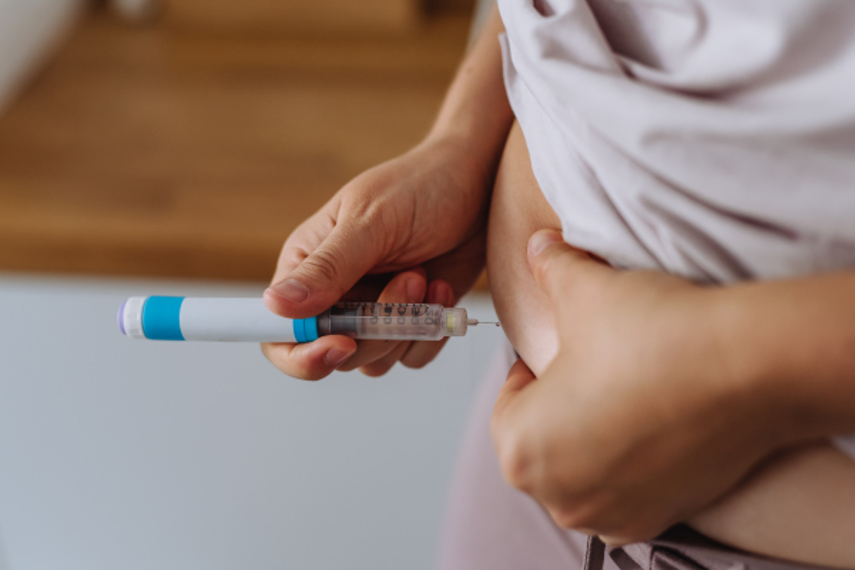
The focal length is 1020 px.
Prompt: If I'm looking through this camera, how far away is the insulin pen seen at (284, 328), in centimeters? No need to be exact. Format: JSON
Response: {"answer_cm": 41}

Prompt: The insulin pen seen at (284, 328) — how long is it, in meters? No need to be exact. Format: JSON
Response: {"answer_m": 0.15}

